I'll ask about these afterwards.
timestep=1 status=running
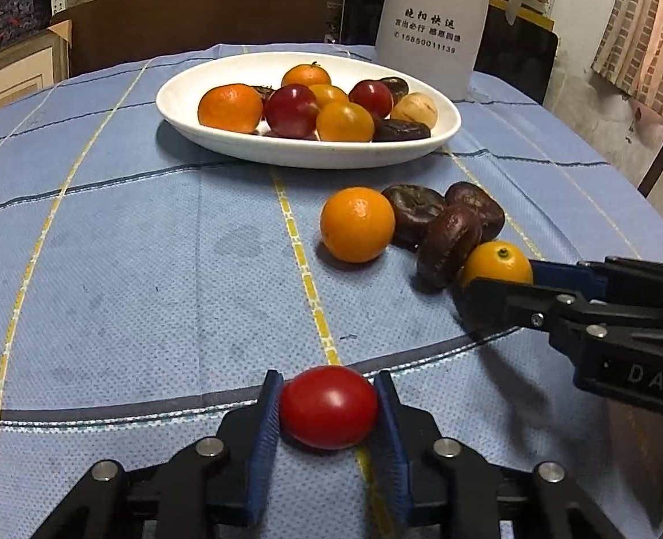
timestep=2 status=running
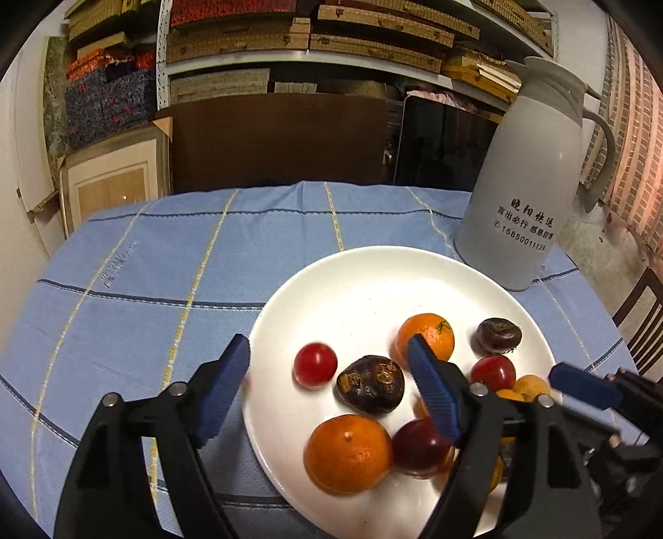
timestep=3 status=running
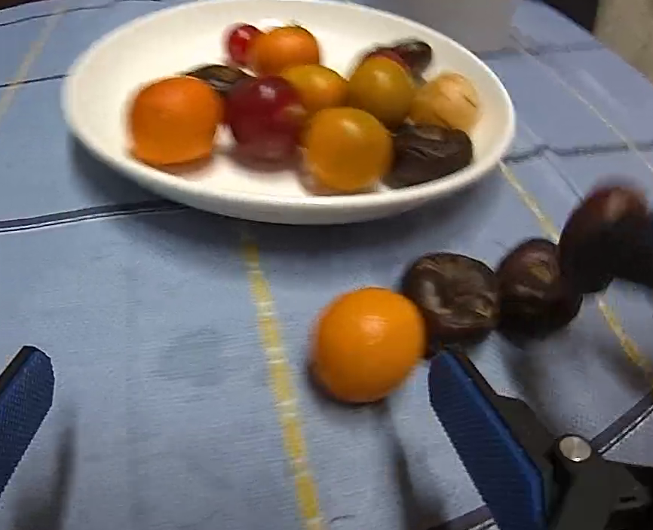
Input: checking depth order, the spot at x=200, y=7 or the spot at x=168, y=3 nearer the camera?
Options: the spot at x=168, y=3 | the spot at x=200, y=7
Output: the spot at x=200, y=7
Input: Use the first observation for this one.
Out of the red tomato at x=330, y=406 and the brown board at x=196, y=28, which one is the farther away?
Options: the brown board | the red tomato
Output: the brown board
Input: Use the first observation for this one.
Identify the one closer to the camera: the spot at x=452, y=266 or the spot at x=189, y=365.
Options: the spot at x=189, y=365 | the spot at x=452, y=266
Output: the spot at x=189, y=365
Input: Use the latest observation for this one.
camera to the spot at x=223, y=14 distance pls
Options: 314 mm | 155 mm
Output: 314 mm
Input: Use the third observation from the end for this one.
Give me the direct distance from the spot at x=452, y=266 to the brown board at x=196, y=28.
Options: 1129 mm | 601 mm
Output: 1129 mm
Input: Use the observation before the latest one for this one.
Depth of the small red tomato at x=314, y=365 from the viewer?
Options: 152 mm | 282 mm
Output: 152 mm
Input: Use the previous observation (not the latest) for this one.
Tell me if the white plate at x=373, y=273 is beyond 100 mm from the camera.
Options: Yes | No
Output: Yes
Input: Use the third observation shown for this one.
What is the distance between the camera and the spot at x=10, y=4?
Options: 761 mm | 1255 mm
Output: 761 mm
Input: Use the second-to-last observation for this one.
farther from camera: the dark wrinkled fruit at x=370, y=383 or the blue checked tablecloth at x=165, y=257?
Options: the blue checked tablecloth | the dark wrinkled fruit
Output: the blue checked tablecloth
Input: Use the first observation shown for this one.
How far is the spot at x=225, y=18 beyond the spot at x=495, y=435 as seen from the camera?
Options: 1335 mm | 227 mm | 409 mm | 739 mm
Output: 739 mm
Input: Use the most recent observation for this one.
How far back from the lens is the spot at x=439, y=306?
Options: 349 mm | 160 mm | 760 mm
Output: 160 mm
